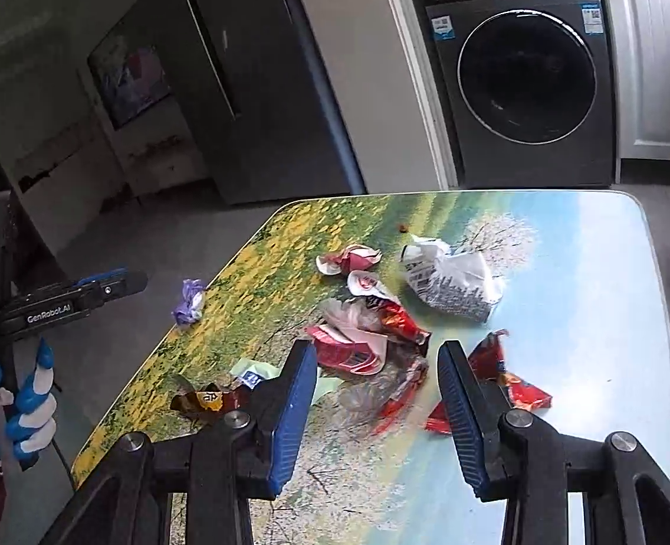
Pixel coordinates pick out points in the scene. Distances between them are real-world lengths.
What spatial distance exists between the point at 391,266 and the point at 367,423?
0.198m

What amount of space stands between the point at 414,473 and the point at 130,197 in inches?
161.38

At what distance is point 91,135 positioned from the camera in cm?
332.7

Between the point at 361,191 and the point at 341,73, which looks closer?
the point at 341,73

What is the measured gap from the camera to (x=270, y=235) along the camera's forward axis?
598 mm

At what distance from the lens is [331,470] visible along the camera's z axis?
0.255 meters

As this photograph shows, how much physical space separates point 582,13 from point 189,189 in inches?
114.43

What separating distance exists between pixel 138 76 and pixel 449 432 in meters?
3.311

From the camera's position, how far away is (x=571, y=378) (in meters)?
0.230

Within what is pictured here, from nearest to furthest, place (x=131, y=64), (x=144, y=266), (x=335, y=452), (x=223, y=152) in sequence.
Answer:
(x=335, y=452) < (x=223, y=152) < (x=144, y=266) < (x=131, y=64)

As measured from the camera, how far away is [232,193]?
6.643 ft

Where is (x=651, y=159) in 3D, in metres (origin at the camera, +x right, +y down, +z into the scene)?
(1.229, -0.440, 0.966)

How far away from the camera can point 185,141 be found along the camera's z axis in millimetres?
2495

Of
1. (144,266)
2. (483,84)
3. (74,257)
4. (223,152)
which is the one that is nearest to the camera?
(483,84)

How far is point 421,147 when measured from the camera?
1257 millimetres

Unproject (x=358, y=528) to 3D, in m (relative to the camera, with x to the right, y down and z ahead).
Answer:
(0.011, 0.181, 0.210)

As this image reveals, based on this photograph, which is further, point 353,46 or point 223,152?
point 223,152

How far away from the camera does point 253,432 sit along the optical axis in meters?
0.078

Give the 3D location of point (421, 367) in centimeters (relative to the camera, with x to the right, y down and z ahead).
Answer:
(6.8, 7.7, 27.9)

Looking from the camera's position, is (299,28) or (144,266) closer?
(299,28)

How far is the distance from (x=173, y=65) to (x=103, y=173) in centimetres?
287.1

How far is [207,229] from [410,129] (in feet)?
4.478

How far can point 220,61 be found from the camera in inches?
55.77
